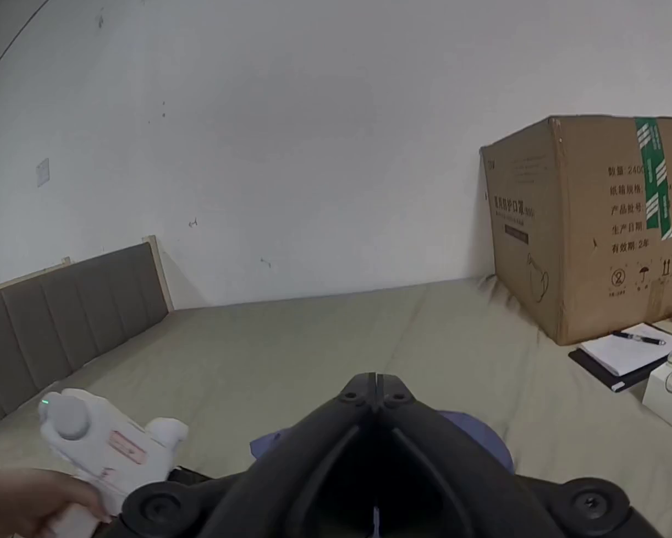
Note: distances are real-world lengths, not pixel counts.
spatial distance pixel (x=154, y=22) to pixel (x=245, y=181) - 110 cm
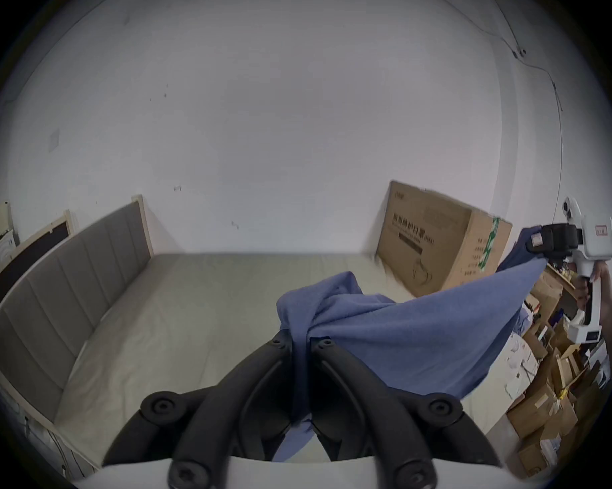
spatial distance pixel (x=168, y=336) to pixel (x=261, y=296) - 41 cm
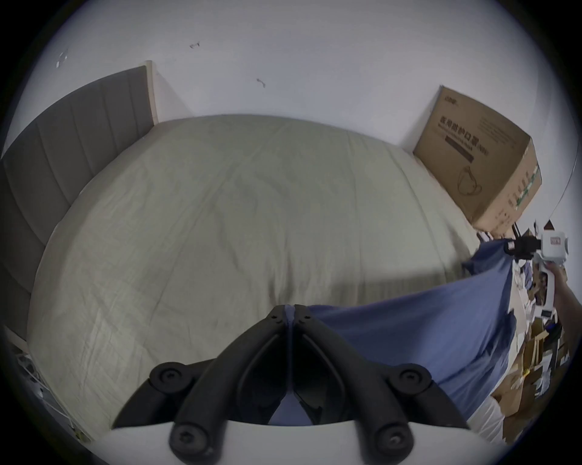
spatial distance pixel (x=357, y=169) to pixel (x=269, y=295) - 43 cm
